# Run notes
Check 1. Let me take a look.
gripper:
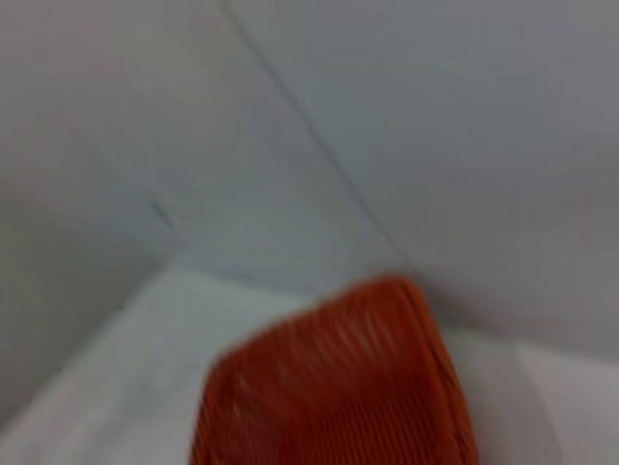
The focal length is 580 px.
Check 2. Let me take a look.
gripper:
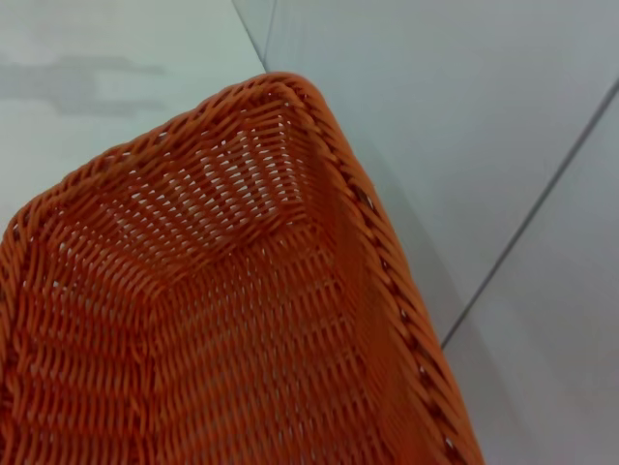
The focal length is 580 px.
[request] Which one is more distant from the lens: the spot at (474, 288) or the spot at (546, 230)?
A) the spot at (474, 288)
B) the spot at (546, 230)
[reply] A
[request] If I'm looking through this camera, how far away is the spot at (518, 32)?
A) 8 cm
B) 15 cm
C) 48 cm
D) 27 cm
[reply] D
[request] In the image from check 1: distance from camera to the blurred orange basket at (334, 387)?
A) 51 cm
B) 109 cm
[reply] A
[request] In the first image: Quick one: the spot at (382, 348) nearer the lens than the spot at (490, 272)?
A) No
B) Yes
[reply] A
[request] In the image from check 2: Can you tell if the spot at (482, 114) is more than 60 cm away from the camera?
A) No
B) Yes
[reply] A
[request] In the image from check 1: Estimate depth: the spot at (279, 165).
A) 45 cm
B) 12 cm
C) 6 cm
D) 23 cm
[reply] A
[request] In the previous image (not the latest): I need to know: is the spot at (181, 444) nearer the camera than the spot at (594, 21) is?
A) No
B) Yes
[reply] A
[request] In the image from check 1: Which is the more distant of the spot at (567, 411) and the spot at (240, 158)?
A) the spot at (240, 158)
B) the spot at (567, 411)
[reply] A
